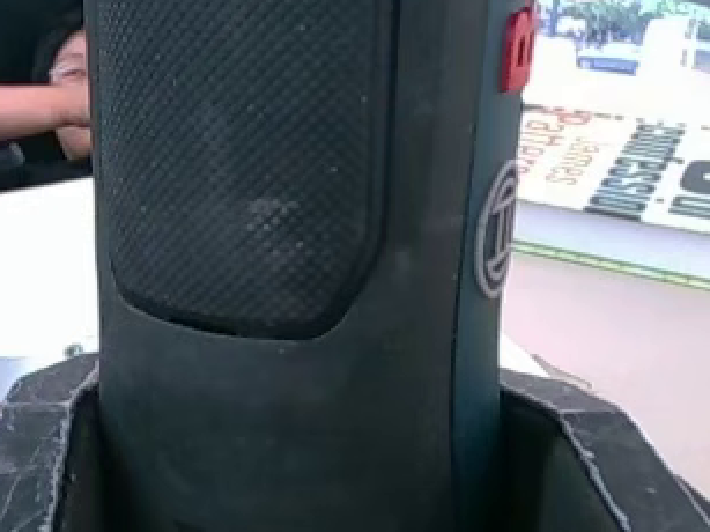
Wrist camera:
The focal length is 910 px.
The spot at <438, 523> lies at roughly 3.0in from the camera.
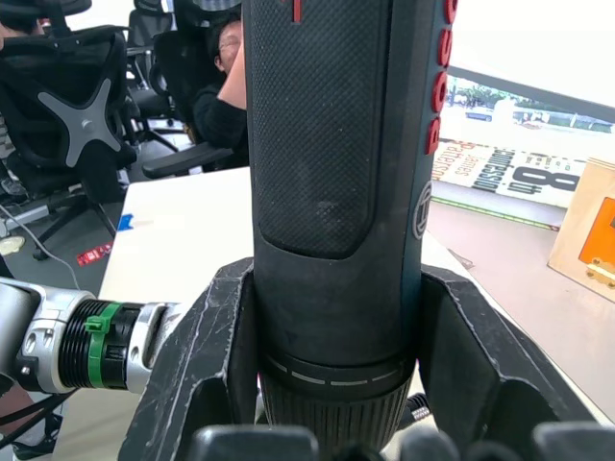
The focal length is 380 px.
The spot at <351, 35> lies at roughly 2.1in from the camera.
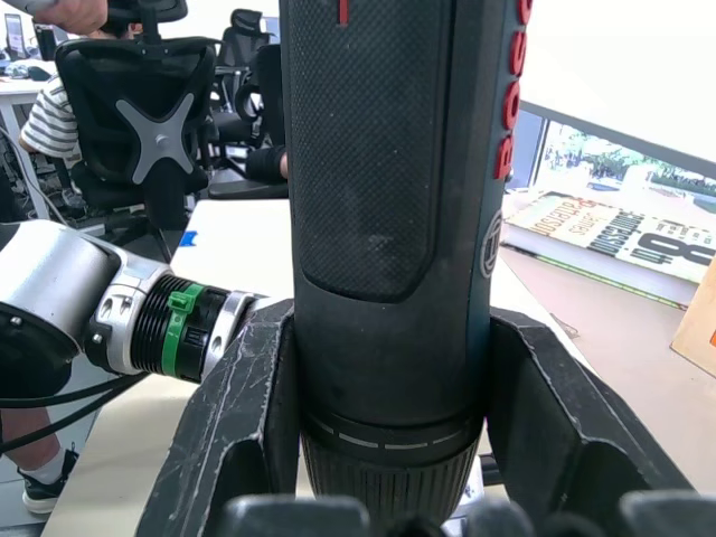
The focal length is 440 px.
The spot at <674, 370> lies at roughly 14.6in from the camera.
